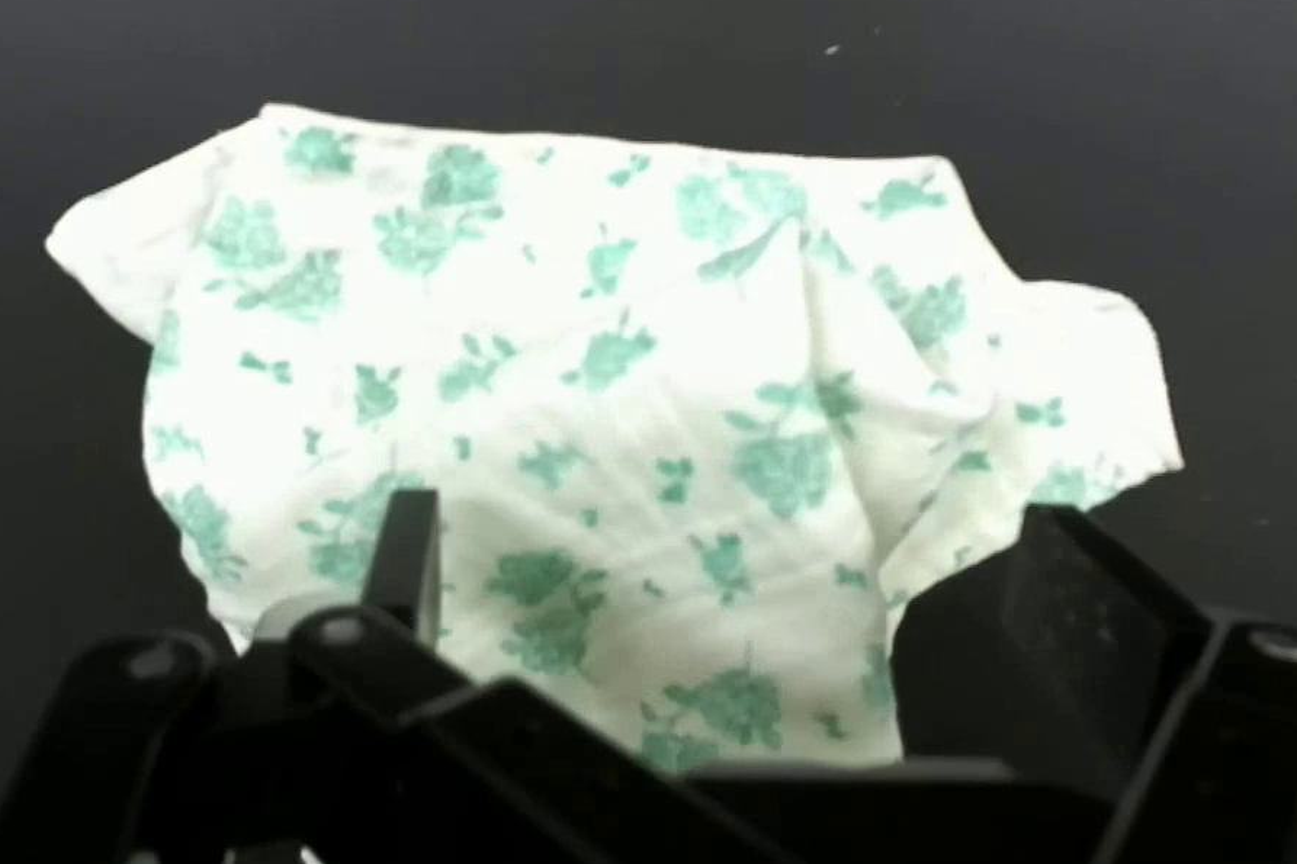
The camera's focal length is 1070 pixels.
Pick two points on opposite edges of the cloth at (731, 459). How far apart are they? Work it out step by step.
Real span ~ 17.7 cm
Opposite edges: (142, 411), (1122, 491)
Span in the image = sqrt((1122 - 142)**2 + (491 - 411)**2) = 983 px
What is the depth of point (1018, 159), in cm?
20.1
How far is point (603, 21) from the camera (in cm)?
20.2
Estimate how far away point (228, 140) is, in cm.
19.3
